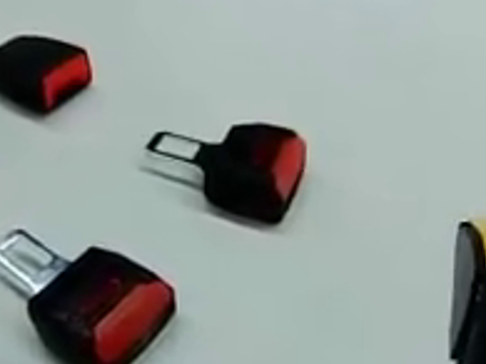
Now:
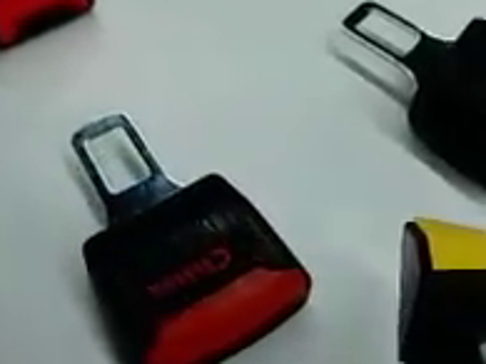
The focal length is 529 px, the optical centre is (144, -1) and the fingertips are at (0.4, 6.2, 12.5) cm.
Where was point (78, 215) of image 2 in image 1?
[8, 297]
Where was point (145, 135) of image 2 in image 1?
[39, 237]
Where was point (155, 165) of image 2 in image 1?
[53, 253]
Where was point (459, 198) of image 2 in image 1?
[252, 233]
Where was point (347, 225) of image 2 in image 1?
[184, 262]
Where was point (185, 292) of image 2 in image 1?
[103, 306]
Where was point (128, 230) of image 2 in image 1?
[51, 288]
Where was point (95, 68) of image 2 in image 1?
out of view
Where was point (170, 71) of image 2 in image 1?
[38, 201]
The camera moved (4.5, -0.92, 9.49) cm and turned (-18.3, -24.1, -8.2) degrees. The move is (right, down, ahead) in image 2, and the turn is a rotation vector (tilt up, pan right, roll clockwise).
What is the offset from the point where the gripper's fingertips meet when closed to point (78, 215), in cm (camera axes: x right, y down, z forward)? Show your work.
Match in image 1: (8, 297)
Lens distortion: too large to triangulate
Estimated depth ≈ 16.6 cm
Right of the camera ≈ -2.2 cm
Down from the camera ≈ 7.3 cm
From the fingertips = (right, down, depth) - fingertips = (-2.2, 7.3, 16.6) - (0.4, 6.2, 12.5) = (-2.6, 1.1, 4.1) cm
Between the fingers? no
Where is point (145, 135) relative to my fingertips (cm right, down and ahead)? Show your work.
Match in image 1: (39, 237)
Lens distortion: too large to triangulate
Estimated depth ≈ 18.6 cm
Right of the camera = (x - centre x) · depth / focal length = (145 - 144) · 18.6 / 529 = 0.0 cm
Down from the camera = (y - centre y) · depth / focal length = (135 - (-1)) · 18.6 / 529 = 4.8 cm
From the fingertips = (right, down, depth) - fingertips = (0.0, 4.8, 18.6) - (0.4, 6.2, 12.5) = (-0.4, -1.4, 6.1) cm
Between the fingers? no
